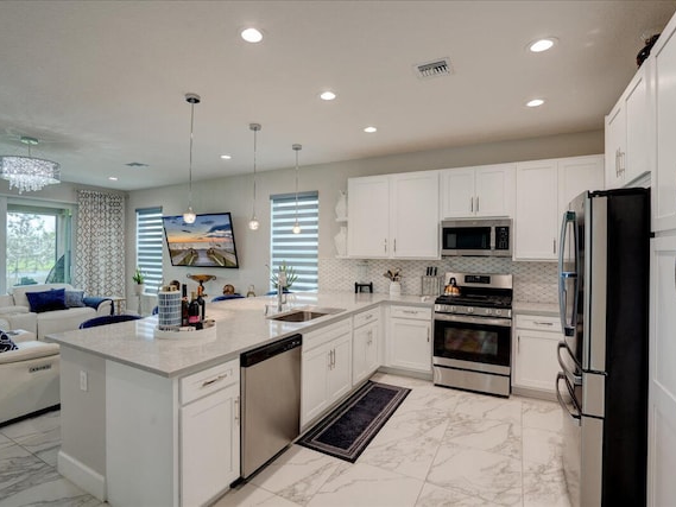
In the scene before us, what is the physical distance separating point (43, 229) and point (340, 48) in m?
6.93

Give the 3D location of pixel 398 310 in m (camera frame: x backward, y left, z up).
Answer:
(-4.30, -0.72, -0.68)

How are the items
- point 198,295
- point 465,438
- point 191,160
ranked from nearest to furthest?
point 198,295 < point 465,438 < point 191,160

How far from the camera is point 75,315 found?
18.9 ft

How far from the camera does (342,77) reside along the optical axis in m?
2.68

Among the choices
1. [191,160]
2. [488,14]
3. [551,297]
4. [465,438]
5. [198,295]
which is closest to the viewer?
[488,14]

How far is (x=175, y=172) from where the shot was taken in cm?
593

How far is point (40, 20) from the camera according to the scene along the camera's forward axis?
1980mm

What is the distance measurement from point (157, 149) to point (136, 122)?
988 millimetres

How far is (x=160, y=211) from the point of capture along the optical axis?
7.23 metres

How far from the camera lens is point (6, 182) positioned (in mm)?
5904

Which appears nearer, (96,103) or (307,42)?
(307,42)

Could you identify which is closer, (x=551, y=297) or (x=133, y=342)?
(x=133, y=342)

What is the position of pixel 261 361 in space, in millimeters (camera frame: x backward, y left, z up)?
(-2374, 506, -719)

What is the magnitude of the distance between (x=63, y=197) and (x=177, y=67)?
575 centimetres

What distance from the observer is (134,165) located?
540cm

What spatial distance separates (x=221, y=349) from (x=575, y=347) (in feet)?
6.87

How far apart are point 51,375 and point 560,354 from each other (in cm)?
431

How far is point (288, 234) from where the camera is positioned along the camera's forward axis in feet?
18.9

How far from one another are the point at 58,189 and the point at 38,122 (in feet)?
12.0

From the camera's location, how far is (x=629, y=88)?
2.15 meters

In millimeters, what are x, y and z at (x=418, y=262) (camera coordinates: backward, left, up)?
(-4755, -1063, -126)

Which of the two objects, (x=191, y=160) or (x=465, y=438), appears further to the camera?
(x=191, y=160)
